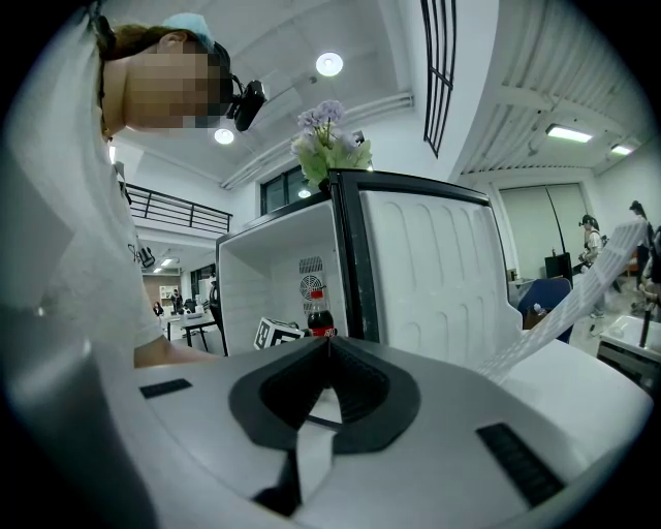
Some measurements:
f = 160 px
Depth of point [193, 209] minus depth of point [367, 146]? I need it in m. Roughly 3.330 meters.
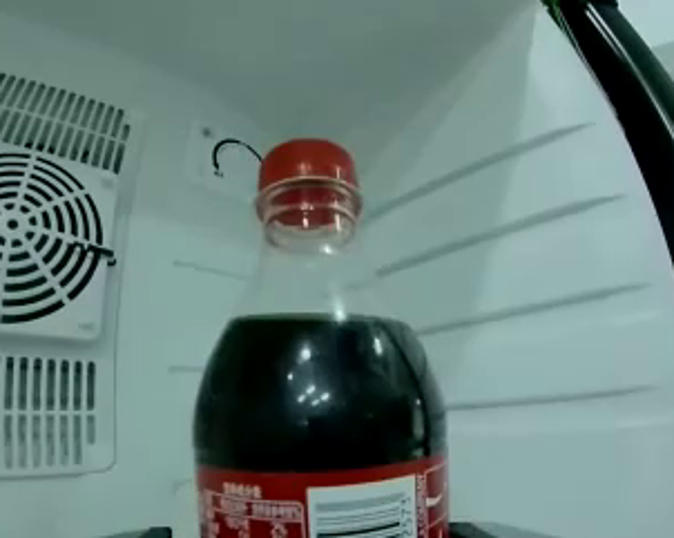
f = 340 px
Depth of point [110, 186] minus depth of the red cap located at [306, 166]? I need it in m. Roughly 0.072 meters.
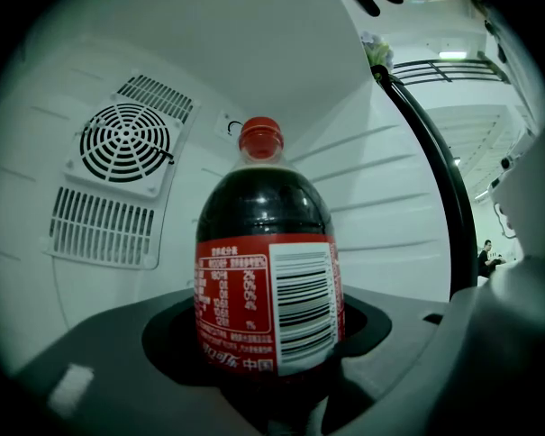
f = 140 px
Depth of point [355, 102] minus depth of point [149, 208]? I need it in m. Roughly 0.035 meters.
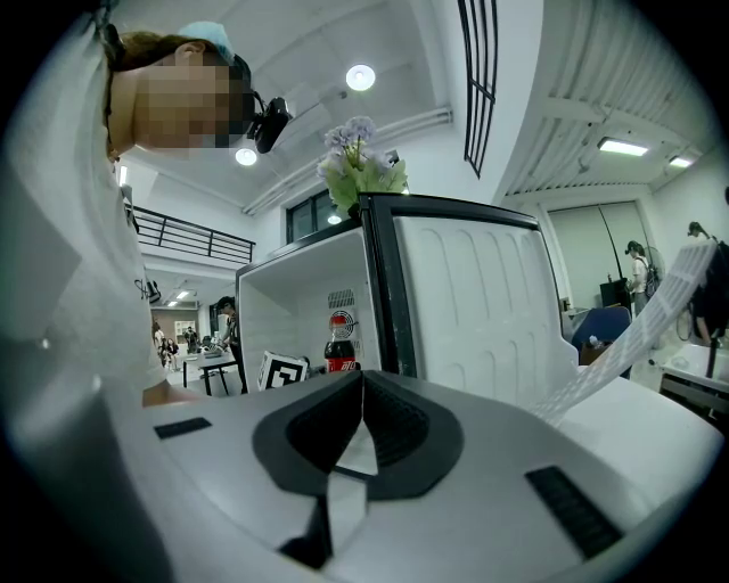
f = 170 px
Depth of point [486, 181] minus depth of point [417, 270]? I need it in m. Roughly 1.944 meters.
